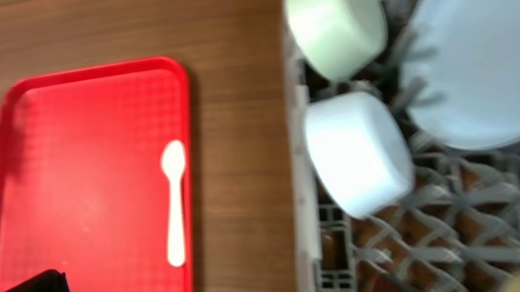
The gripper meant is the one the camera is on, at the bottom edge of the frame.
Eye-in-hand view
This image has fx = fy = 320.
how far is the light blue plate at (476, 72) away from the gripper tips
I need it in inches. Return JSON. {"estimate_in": 12.9}
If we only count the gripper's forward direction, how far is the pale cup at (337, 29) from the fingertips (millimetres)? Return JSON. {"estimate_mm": 247}
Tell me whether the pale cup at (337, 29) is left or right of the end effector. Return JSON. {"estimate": "right"}
